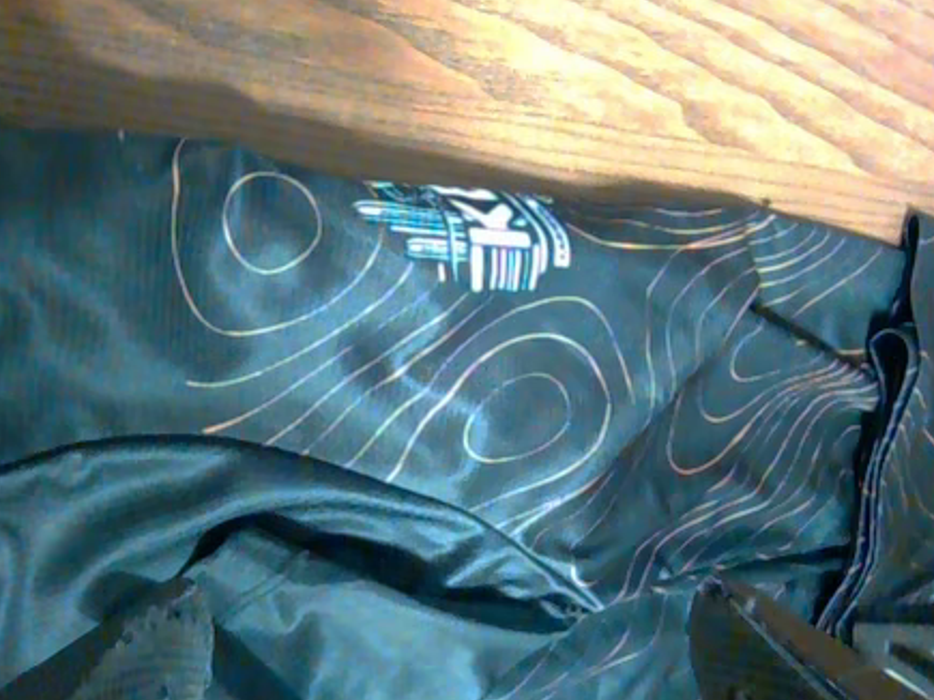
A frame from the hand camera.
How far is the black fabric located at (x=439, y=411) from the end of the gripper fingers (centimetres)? Approximately 11.6 centimetres.
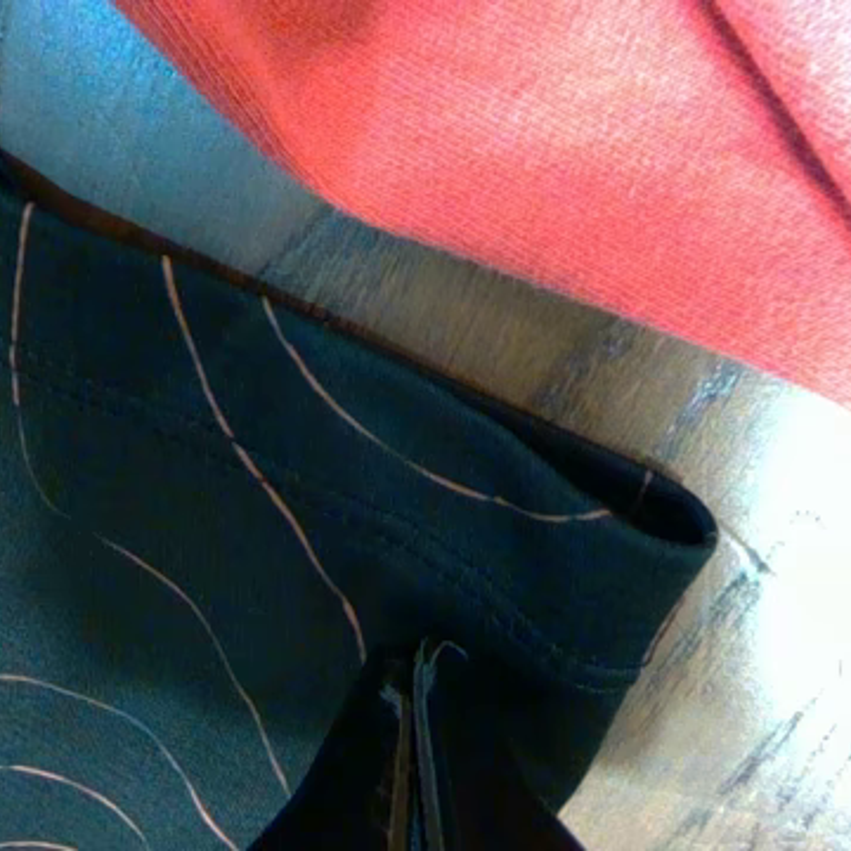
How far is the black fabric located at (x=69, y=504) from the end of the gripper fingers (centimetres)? Approximately 5.1 centimetres.
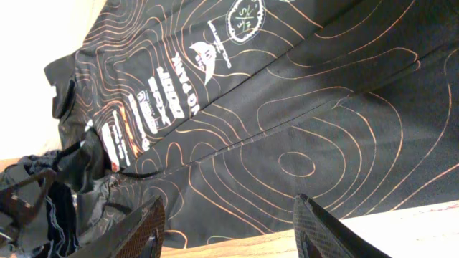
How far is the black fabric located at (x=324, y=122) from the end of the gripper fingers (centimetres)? Approximately 10.8 centimetres.
